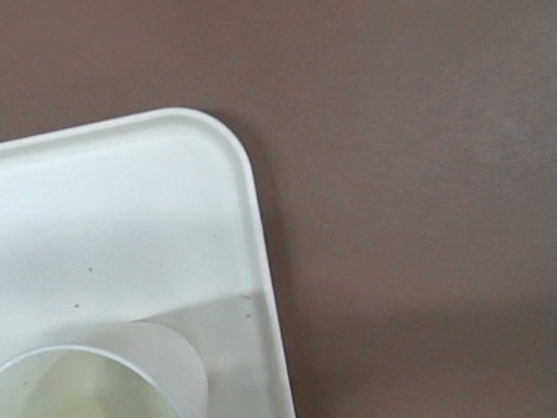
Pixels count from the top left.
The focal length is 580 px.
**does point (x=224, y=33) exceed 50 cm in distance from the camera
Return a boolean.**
False

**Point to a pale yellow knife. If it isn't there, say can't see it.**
can't see it

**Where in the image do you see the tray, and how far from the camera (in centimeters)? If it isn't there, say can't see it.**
(x=54, y=224), 25.4 cm

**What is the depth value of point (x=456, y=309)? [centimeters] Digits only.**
24.8

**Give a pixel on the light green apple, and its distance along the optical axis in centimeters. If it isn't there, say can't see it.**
can't see it

